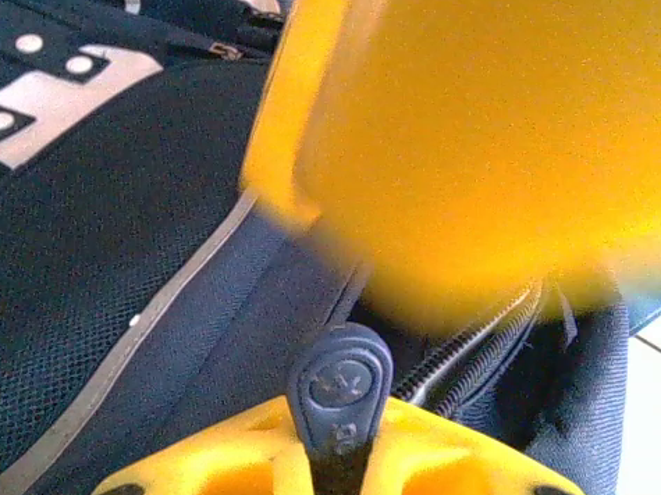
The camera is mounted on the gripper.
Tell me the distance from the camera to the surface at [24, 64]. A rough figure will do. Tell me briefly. Estimated at 0.28 m.
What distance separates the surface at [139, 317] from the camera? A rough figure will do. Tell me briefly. 0.16 m or so.
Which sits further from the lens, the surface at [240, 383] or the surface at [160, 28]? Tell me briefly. I'd go with the surface at [160, 28].
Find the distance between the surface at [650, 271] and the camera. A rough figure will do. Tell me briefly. 0.34 m.
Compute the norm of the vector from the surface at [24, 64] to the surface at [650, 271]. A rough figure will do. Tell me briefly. Around 0.38 m, point to point.
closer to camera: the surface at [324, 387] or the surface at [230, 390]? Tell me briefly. The surface at [324, 387], it seems.
